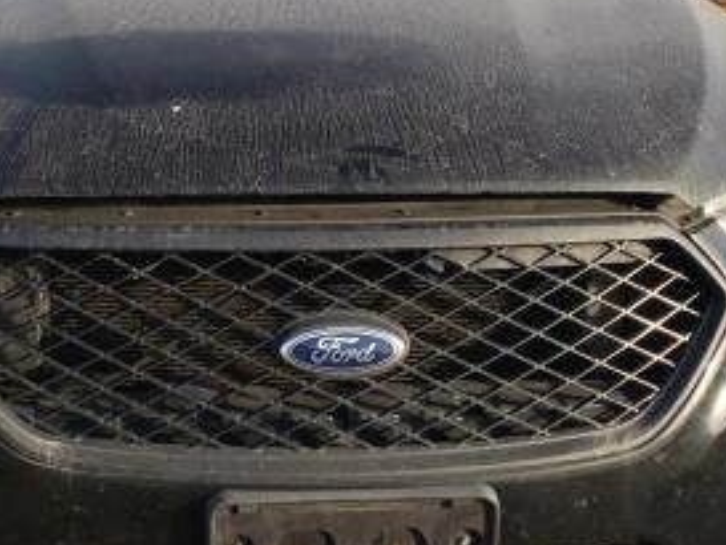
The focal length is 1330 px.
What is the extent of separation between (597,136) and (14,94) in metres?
0.76

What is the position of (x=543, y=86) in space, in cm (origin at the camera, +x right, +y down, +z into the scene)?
(24, -25, 184)

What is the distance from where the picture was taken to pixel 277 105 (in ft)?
5.64

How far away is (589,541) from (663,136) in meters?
0.53

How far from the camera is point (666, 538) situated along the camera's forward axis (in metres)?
1.73

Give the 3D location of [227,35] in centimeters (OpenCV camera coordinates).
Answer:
(-19, -34, 188)

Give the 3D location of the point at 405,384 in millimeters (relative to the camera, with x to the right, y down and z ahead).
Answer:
(50, 135, 1651)

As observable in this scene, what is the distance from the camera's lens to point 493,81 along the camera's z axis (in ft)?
6.01

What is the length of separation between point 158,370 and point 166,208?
197 mm

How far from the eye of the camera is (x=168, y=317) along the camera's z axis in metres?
1.60

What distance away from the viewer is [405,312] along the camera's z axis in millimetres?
1646

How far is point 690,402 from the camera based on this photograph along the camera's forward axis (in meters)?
1.71

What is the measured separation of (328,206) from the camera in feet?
5.31

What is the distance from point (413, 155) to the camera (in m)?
1.66

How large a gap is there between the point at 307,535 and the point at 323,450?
10 cm

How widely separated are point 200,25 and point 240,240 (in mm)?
469

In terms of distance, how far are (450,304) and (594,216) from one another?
8.1 inches

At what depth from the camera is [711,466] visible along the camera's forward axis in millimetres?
1726
